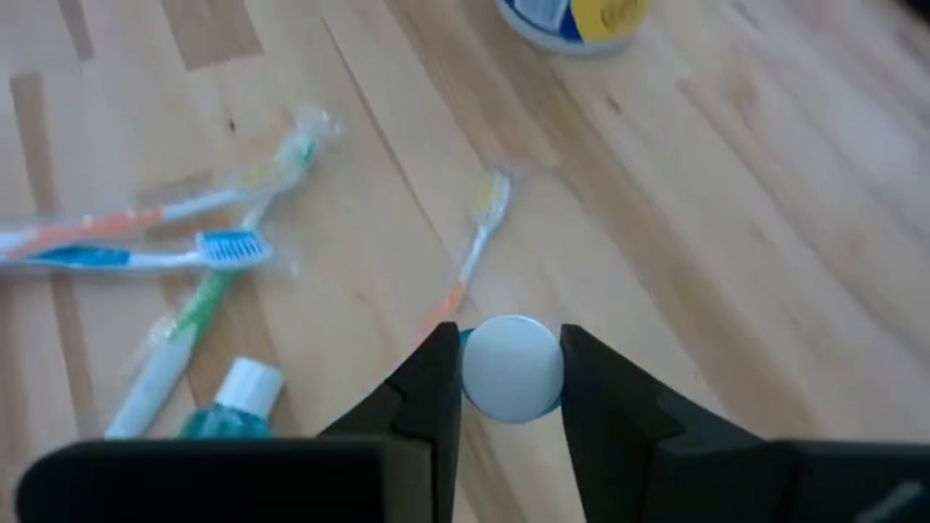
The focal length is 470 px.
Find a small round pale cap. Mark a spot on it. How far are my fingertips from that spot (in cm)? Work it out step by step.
Where the fingertips would meet: pixel (511, 343), depth ≈ 10.9 cm
Small round pale cap: pixel (512, 369), depth ≈ 9.4 cm
Ahead = object depth - fingertip depth = 9.4 - 10.9 = -1.5 cm
Right of the fingertips ≈ -0.1 cm
Down from the fingertips ≈ 0.3 cm
Total distance = √(ahead² + right² + down²) = √((-1.5)² + (-0.1)² + 0.3²) = 1.5 cm
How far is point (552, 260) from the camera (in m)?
0.25
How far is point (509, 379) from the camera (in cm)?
9.3
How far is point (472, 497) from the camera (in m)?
0.20
